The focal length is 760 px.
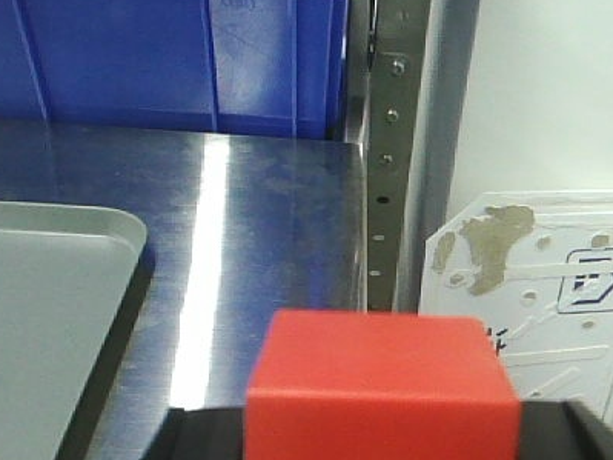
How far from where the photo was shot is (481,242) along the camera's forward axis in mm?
882

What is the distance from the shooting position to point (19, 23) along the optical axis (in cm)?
56.6

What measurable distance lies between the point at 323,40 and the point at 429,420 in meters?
0.499

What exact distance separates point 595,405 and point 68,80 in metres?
0.822

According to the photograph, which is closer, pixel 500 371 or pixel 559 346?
pixel 500 371

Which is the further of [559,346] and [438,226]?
[559,346]

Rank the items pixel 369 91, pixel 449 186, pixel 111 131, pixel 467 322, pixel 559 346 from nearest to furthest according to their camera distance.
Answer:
pixel 467 322
pixel 111 131
pixel 369 91
pixel 449 186
pixel 559 346

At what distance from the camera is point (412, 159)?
2.551 feet

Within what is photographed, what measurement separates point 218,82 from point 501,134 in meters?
0.363

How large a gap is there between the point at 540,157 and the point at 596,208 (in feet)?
0.340

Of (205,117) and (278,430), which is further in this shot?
(205,117)

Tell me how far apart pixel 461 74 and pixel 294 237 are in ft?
1.261

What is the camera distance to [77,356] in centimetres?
39.0

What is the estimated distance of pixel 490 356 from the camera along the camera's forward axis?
0.105m

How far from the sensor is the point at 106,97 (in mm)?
606

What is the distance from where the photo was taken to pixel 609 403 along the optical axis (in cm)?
104.2

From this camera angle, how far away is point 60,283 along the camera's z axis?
0.439m

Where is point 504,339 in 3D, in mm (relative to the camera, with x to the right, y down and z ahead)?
(258, 142, 964)

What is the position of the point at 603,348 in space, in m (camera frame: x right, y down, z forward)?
(0.400, 0.160, 0.988)

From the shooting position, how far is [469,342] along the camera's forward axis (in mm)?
111

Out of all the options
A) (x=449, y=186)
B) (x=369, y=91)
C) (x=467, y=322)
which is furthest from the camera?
(x=449, y=186)

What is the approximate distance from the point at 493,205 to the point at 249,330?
515 mm

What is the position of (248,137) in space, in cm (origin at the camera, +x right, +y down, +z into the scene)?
(-4.5, -7.2, 60.1)
